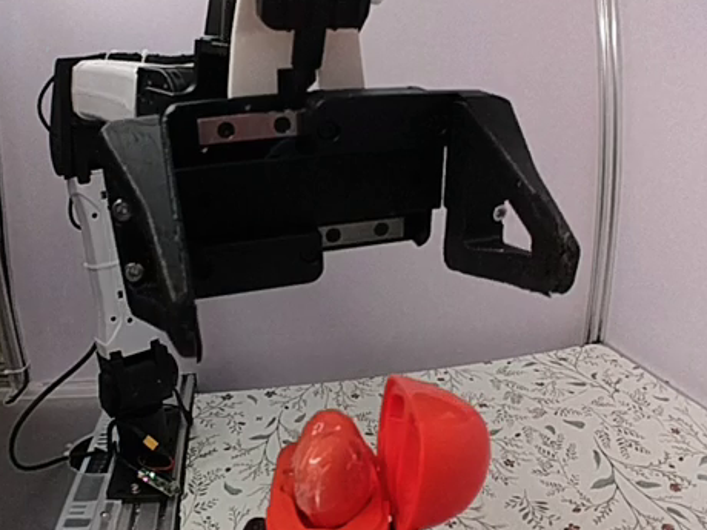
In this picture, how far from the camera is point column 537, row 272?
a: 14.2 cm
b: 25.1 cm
a

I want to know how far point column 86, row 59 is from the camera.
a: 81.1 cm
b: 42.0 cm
b

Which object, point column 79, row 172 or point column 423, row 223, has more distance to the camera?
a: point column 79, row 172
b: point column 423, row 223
a

